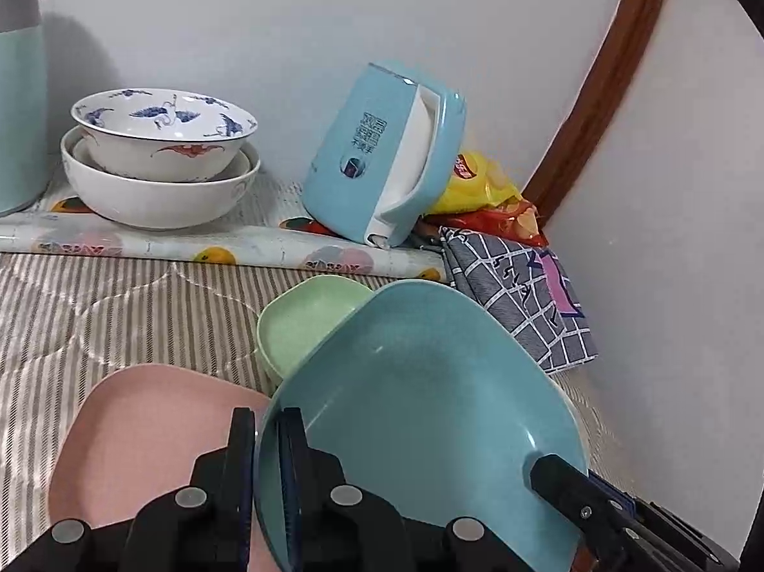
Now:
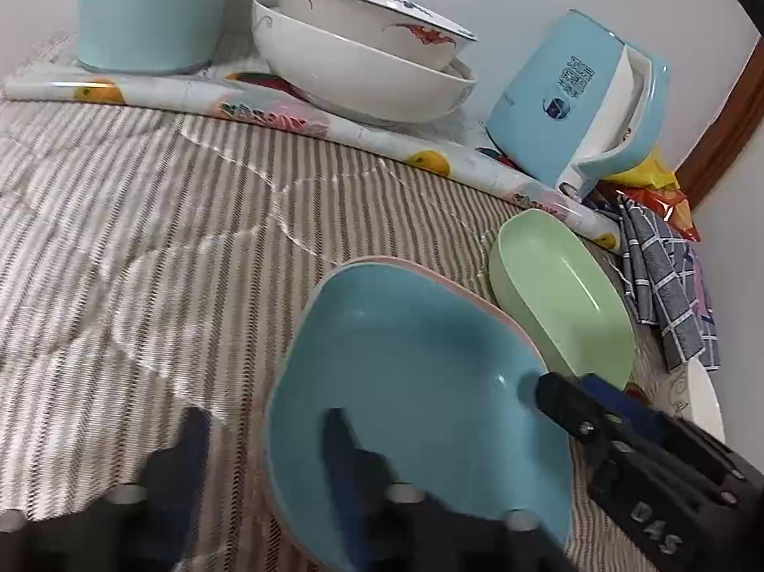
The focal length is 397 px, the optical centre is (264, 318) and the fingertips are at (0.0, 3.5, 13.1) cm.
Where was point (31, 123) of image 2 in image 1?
out of view
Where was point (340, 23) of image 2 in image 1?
[119, 157]
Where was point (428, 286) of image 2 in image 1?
[169, 379]
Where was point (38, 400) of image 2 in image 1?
out of view
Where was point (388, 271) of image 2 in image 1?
[134, 375]
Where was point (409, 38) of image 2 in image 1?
[175, 157]
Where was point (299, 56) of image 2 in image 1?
[91, 193]
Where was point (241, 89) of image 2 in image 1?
[54, 226]
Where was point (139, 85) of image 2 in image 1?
out of view
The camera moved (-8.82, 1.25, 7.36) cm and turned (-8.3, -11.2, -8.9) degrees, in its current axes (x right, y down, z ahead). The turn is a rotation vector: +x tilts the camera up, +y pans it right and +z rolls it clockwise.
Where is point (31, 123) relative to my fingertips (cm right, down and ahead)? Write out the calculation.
Same point in image 1: out of view, so can't triangulate
Estimated depth ≈ 22.0 cm
Right of the camera ≈ -16.5 cm
Down from the camera ≈ -13.9 cm
From the fingertips = (right, down, depth) - fingertips = (-16.5, -13.9, 22.0) - (0.0, 3.5, 13.1) = (-16.5, -17.4, 8.9) cm
Would the fingertips close on that exact spot? no
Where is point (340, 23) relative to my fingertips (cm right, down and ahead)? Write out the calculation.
Same point in image 1: (119, 157)
Lens distortion: too large to triangulate
Estimated depth ≈ 20.7 cm
Right of the camera ≈ 5.1 cm
Down from the camera ≈ -19.8 cm
From the fingertips = (right, down, depth) - fingertips = (5.1, -19.8, 20.7) - (0.0, 3.5, 13.1) = (5.1, -23.3, 7.6) cm
Would the fingertips close on that exact spot? no
